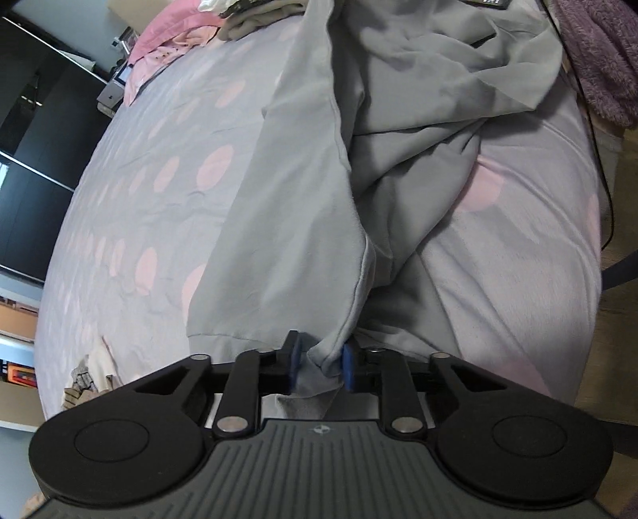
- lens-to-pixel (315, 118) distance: 20.1cm
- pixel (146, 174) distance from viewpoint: 51.2cm
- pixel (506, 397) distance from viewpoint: 6.2cm
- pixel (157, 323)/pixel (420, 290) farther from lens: pixel (157, 323)
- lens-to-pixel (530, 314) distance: 15.1cm
